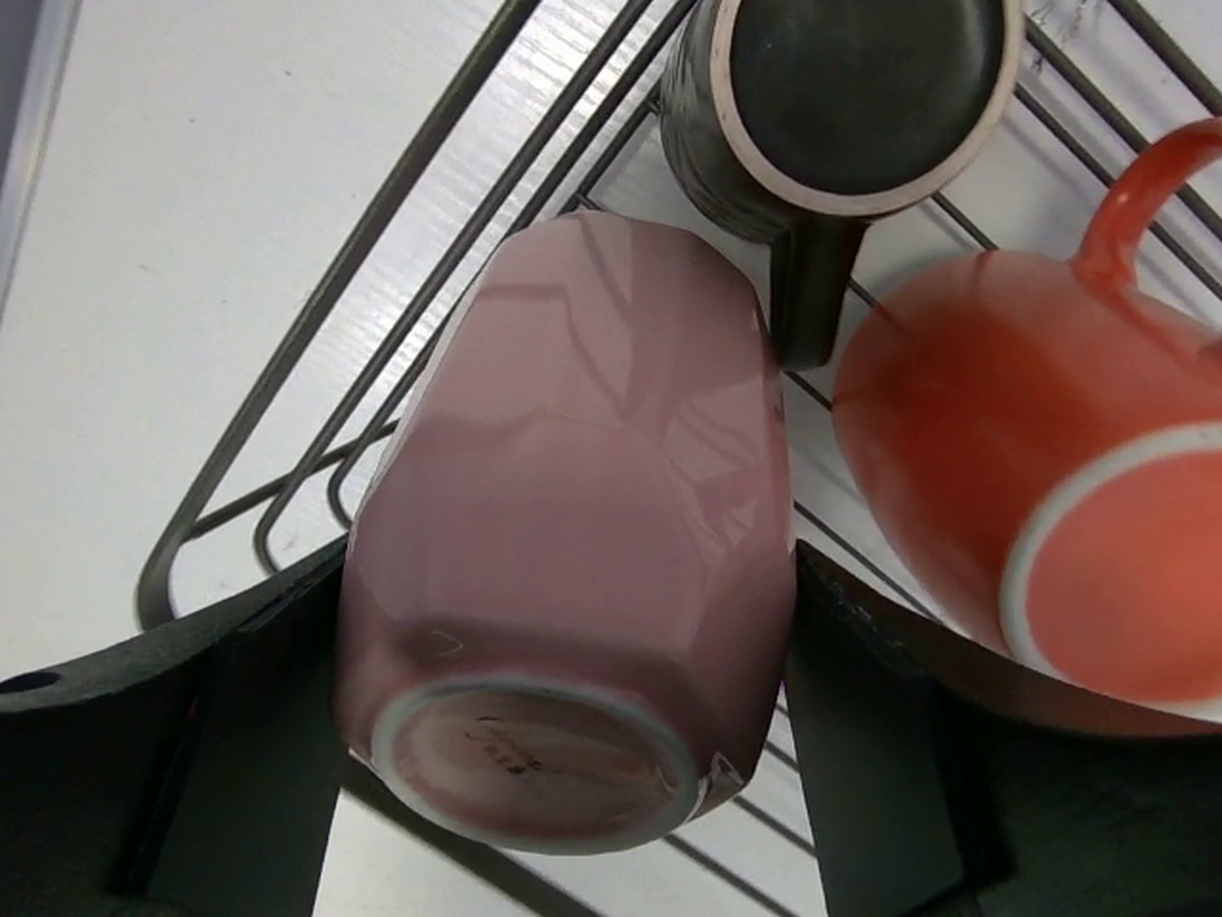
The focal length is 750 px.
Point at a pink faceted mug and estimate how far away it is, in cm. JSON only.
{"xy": [566, 610], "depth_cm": 9.6}
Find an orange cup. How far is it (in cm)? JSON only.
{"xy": [1028, 405], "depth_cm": 13.3}
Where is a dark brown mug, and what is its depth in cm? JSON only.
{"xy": [816, 115], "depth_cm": 12.3}
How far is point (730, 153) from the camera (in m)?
0.13
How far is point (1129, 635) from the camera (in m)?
0.13
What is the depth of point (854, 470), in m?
0.20
